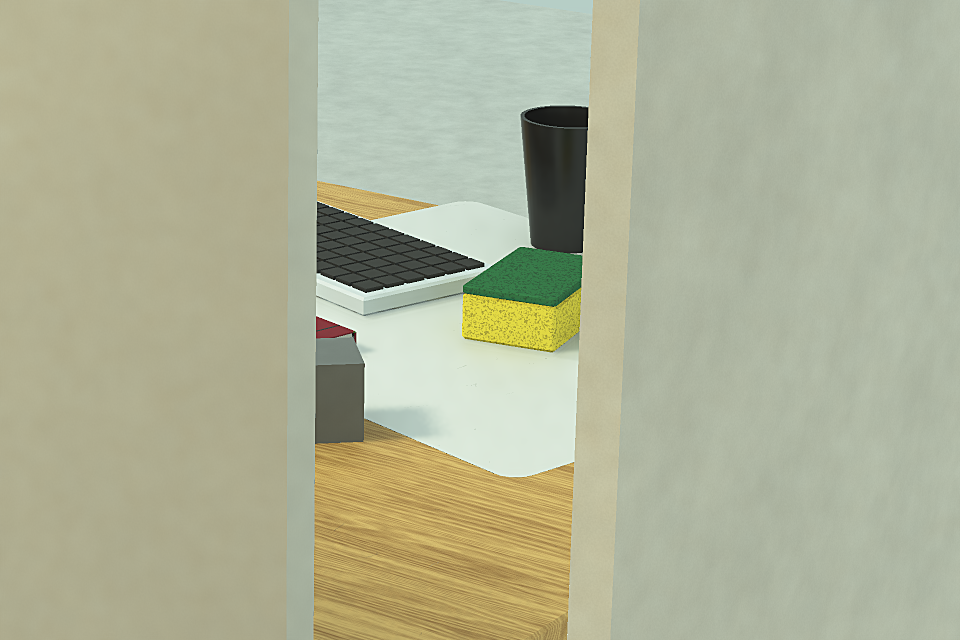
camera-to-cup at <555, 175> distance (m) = 1.99
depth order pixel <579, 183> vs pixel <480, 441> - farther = pixel <579, 183>
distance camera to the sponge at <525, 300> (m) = 1.78
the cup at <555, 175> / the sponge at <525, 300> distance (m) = 0.23
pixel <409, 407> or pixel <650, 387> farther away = pixel <409, 407>
